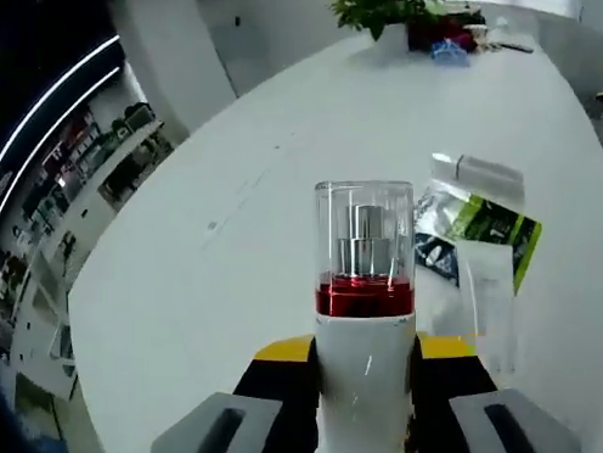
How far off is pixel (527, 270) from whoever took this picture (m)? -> 0.176 m
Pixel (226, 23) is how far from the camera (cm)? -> 228.5 cm
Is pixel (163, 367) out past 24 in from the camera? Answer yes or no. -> no
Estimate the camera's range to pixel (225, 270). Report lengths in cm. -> 33.8 cm
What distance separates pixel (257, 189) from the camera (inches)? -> 17.0 in
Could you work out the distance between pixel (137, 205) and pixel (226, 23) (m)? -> 2.869 m
